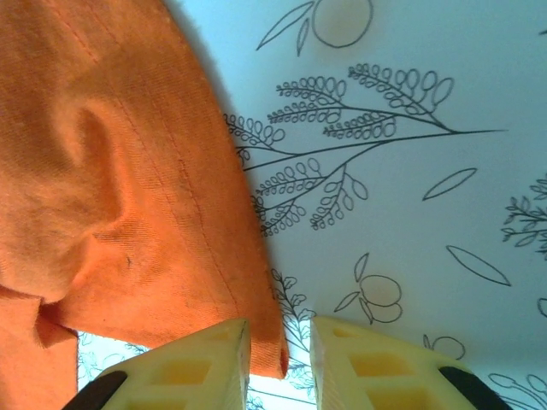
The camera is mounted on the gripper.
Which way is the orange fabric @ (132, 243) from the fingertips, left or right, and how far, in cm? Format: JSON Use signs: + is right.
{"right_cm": -4.5}
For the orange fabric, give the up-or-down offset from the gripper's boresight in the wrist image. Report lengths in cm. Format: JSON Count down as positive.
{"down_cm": -1.9}
